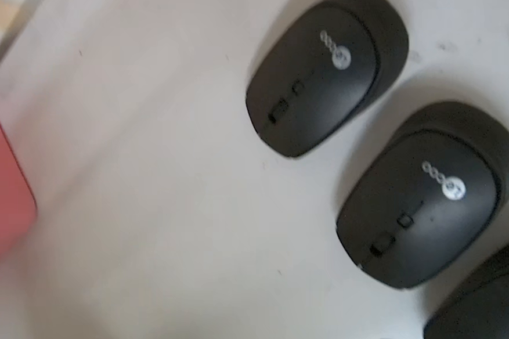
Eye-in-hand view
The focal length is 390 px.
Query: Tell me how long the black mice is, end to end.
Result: Best guess, 3.7 in.
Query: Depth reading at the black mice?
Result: 7.1 in or so.
